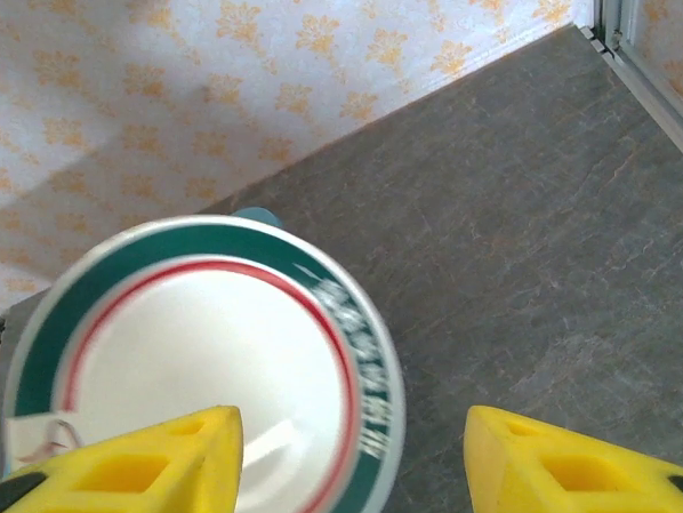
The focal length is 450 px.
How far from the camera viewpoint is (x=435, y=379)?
46.1 centimetres

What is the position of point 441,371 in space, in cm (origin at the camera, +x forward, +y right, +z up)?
(46.2, 10.4, -12.0)

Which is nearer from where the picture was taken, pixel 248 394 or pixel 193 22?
pixel 248 394

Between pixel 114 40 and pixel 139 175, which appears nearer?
pixel 114 40

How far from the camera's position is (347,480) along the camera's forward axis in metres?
0.21

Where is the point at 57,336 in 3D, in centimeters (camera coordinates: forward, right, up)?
(21.1, -13.3, -3.8)

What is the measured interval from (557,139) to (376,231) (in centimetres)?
24.2

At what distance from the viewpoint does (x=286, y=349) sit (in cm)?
22.3

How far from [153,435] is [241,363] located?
0.15m

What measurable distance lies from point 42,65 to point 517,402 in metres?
0.64

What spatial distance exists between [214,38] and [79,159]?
10.80 inches

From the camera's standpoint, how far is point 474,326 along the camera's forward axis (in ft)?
1.53

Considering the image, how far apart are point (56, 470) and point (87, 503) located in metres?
0.01

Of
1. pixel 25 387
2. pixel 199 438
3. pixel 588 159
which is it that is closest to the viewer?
pixel 199 438

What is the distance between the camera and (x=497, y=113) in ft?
1.88

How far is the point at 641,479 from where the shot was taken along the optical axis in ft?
0.20

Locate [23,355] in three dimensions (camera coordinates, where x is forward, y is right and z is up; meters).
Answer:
(0.205, -0.145, -0.045)

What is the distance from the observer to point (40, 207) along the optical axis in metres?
0.70

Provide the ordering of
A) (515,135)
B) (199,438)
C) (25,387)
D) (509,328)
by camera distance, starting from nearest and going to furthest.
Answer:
(199,438) → (25,387) → (509,328) → (515,135)

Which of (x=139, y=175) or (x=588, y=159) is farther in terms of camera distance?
(x=139, y=175)

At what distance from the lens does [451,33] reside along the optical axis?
1.891 feet

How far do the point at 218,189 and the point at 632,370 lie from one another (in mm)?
613

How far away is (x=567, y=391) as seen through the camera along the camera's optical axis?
1.320ft
